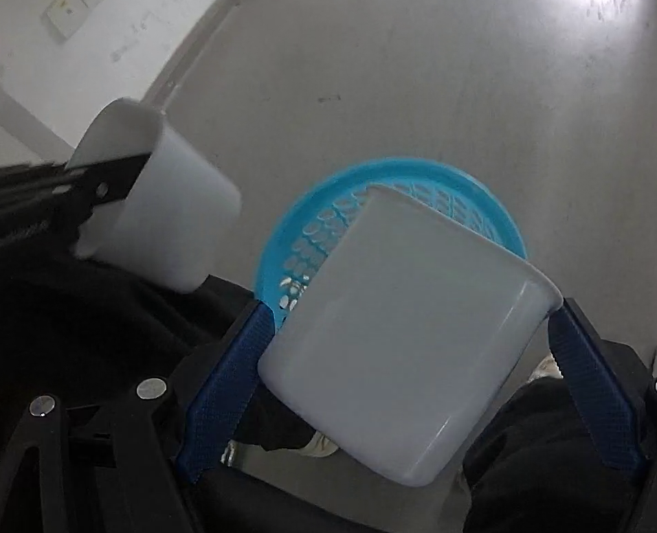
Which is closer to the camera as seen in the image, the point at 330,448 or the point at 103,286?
the point at 103,286

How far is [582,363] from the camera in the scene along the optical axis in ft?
0.28

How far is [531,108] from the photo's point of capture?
652 mm

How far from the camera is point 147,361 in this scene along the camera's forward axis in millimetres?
247

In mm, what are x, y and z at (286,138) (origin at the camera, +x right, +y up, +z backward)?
(-88, 248, -807)

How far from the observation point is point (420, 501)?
54.0 centimetres

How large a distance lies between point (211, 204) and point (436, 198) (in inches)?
12.52

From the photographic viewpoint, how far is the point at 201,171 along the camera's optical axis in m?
0.16

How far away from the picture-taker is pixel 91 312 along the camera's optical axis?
22.5 centimetres

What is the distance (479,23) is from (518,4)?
4.48 inches

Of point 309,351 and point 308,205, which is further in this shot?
point 308,205

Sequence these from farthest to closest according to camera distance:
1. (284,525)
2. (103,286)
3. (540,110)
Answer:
(540,110) → (103,286) → (284,525)

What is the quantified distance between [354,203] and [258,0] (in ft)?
2.89

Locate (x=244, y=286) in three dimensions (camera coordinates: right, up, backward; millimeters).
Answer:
(-149, -37, -738)

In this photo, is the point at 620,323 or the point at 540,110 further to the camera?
the point at 540,110

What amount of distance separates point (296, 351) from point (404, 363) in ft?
0.08

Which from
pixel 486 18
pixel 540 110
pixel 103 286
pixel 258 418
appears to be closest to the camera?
pixel 103 286

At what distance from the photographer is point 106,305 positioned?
235 millimetres

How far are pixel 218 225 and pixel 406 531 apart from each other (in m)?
0.56

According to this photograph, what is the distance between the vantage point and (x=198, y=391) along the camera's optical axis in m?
0.08

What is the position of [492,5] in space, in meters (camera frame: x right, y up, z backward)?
(0.344, 0.571, -0.749)

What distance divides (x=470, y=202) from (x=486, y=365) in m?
0.34

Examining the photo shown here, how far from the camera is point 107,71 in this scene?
794 mm
